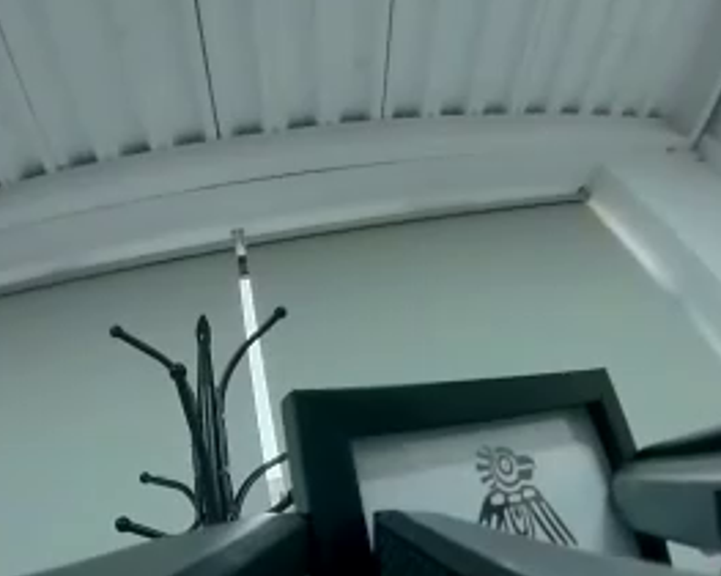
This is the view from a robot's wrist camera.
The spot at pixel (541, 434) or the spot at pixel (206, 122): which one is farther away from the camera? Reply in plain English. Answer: The spot at pixel (206, 122), it's more distant.
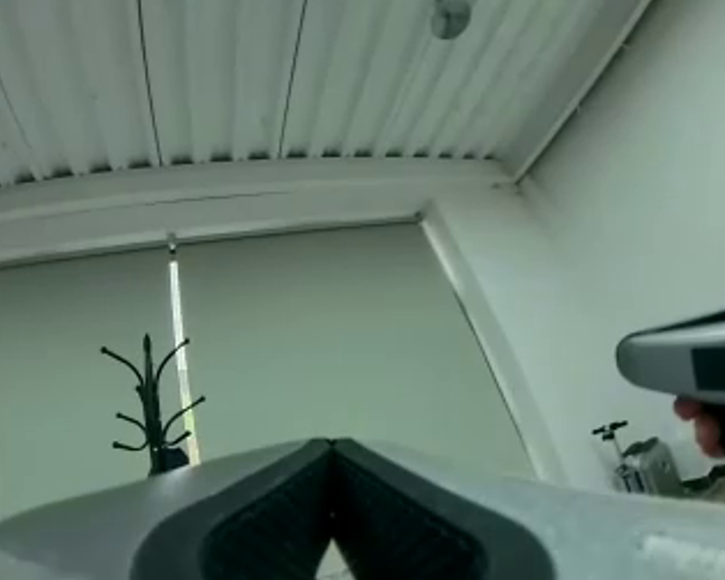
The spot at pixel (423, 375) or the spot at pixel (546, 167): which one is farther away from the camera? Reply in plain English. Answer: The spot at pixel (546, 167), it's more distant.
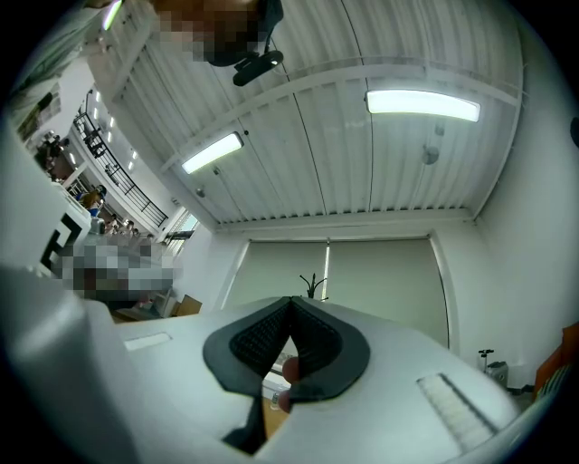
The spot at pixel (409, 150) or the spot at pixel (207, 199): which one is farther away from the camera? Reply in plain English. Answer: The spot at pixel (207, 199), it's more distant.
